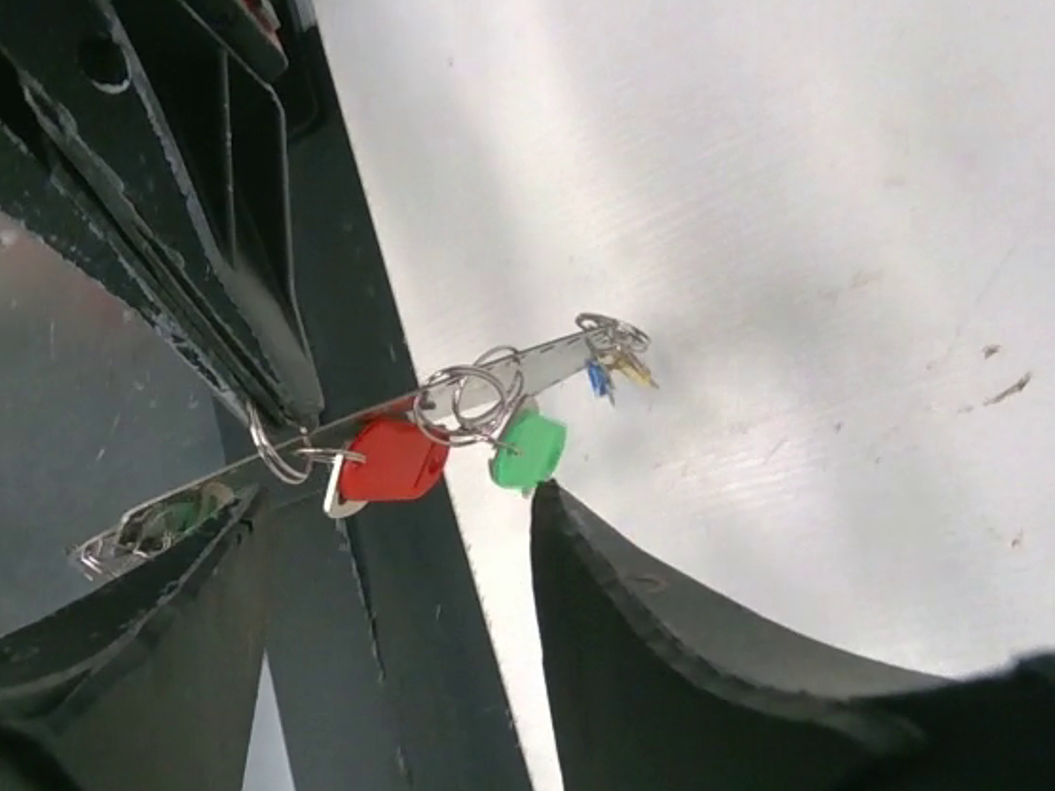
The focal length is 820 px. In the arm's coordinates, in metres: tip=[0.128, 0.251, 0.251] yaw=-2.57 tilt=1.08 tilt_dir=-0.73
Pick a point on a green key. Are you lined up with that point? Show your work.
Green key: pixel (526, 450)
Spot straight below the gripper: (650, 509)
Offset right in the image ~ -0.002 m
Offset up in the image ~ 0.014 m
Image right, in the arm's axes = (cos(yaw), sin(yaw)) = (cos(-2.57), sin(-2.57)) = (-0.841, -0.541)
Image up, in the arm's axes = (-sin(yaw), cos(yaw)) = (0.541, -0.841)
Move = offset right * image right + offset up * image up = -0.002 * (-0.841, -0.541) + 0.014 * (0.541, -0.841) = (0.009, -0.011) m
Goal = tip + move = (0.128, 0.251) + (0.009, -0.011) = (0.137, 0.240) m
Distance to move = sqrt(0.009**2 + (-0.011)**2) = 0.014 m
Lined up (within 0.02 m)? 0.014 < 0.02, so yes
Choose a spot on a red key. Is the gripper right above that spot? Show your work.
Red key: pixel (389, 458)
Spot straight below the gripper: (650, 509)
Offset right in the image ~ -0.024 m
Offset up in the image ~ 0.011 m
Image right, in the arm's axes = (cos(yaw), sin(yaw)) = (cos(-2.57), sin(-2.57)) = (-0.841, -0.541)
Image up, in the arm's axes = (-sin(yaw), cos(yaw)) = (0.541, -0.841)
Move = offset right * image right + offset up * image up = -0.024 * (-0.841, -0.541) + 0.011 * (0.541, -0.841) = (0.026, 0.004) m
Goal = tip + move = (0.128, 0.251) + (0.026, 0.004) = (0.154, 0.255) m
Distance to move = sqrt(0.026**2 + 0.004**2) = 0.026 m
Lined up (within 0.02 m)? 0.026 >= 0.02, so no
